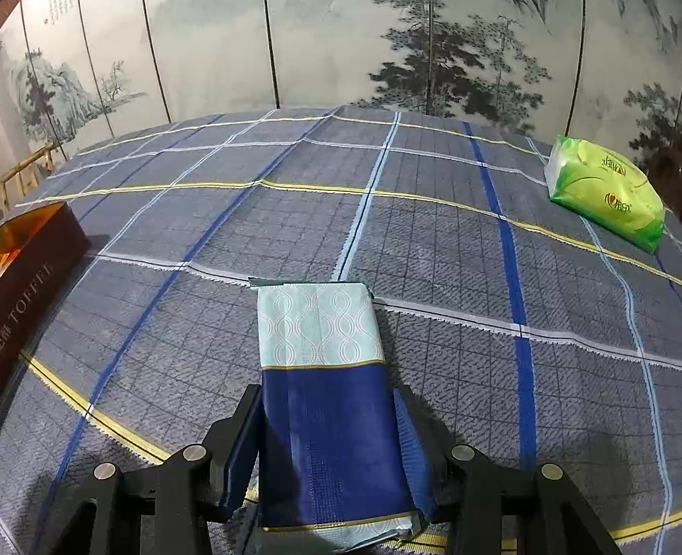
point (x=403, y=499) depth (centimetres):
8
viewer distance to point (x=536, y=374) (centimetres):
13
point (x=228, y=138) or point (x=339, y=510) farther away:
point (x=228, y=138)
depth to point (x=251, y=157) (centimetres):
32
